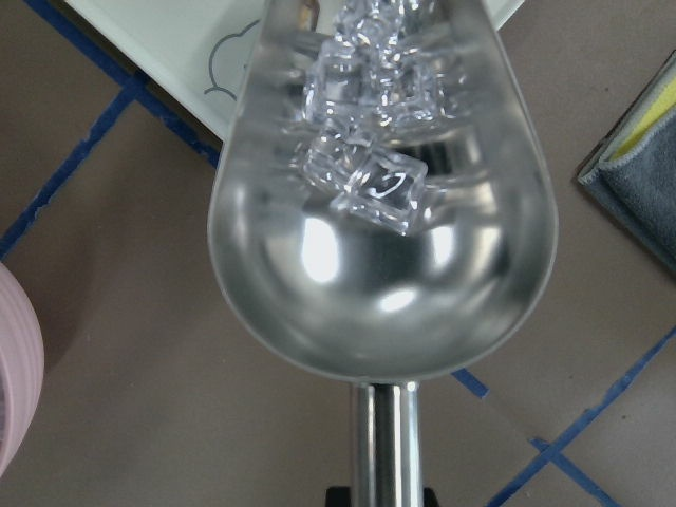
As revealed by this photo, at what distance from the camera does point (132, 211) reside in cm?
32.7

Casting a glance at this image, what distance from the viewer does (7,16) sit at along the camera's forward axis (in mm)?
302

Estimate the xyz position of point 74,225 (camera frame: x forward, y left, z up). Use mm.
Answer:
(327, 178, 18)

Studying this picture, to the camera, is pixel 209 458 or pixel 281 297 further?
pixel 209 458

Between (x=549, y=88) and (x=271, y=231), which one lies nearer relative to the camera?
(x=271, y=231)

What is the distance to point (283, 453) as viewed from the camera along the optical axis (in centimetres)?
36.6

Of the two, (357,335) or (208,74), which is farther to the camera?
(208,74)

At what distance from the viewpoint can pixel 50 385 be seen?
0.348m

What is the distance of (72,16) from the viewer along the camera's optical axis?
30.3 centimetres

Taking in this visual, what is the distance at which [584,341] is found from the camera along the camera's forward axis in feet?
1.172

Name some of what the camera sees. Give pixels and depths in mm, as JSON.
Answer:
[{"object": "scoop", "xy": [380, 286], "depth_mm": 141}]

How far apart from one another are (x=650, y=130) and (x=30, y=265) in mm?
421

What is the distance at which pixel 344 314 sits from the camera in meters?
0.138

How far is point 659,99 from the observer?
0.317 meters

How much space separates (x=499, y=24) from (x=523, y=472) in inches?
12.74

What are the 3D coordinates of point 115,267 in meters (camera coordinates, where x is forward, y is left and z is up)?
(0.334, 0.153, -0.011)

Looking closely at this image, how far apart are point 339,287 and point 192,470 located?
29.4 cm

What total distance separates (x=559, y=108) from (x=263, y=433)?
30.9cm
